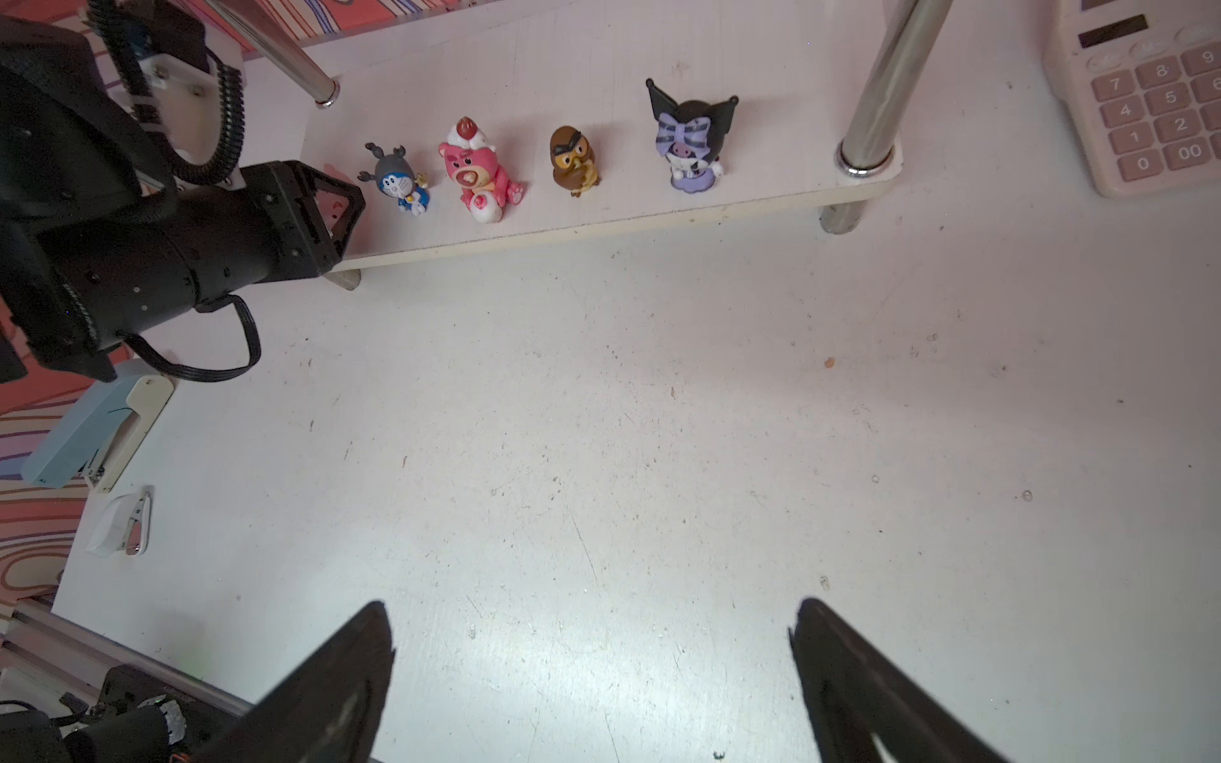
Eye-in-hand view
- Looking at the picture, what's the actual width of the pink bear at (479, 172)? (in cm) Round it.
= 3
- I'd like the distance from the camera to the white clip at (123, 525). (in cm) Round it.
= 45
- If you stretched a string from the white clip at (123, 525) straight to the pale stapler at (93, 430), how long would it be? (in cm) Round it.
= 11
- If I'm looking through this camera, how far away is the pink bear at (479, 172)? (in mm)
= 305
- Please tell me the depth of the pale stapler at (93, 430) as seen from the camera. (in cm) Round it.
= 47
